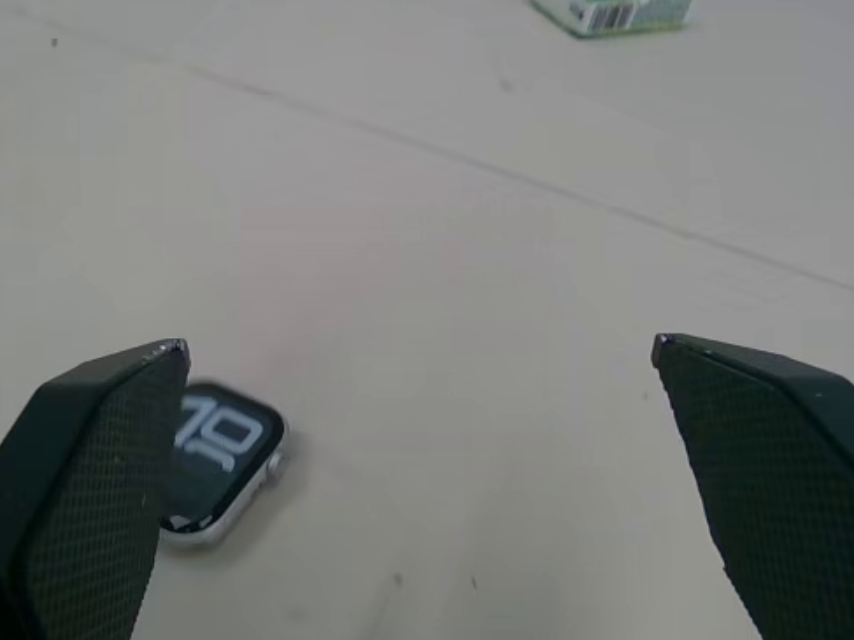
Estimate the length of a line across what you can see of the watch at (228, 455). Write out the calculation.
Real span ~ 3.7 cm
Edges: (211, 545), (240, 395)
Span in the image = sqrt((240 - 211)**2 + (545 - 395)**2) = 153 px
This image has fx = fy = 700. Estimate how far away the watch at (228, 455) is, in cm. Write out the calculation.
Depth = focal length * real span / span in the image = 700 * 3.7 / 153 = 16.9 cm
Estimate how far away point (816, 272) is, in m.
0.257
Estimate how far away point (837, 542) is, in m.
0.065
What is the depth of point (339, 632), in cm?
15.1
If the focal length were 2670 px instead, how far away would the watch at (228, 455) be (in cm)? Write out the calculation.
Depth = focal length * real span / span in the image = 2670 * 3.7 / 153 = 64.6 cm
